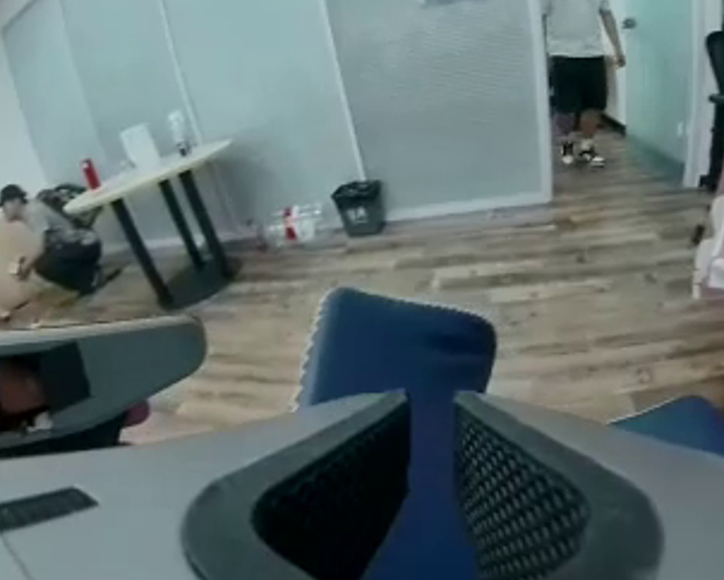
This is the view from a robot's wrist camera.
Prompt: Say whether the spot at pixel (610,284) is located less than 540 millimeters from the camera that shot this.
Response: No

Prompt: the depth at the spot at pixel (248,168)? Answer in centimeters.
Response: 230.5 centimeters

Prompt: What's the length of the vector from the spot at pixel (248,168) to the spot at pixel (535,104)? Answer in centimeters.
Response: 183.2 centimeters

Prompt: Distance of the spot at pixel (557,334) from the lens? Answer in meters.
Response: 1.157 meters

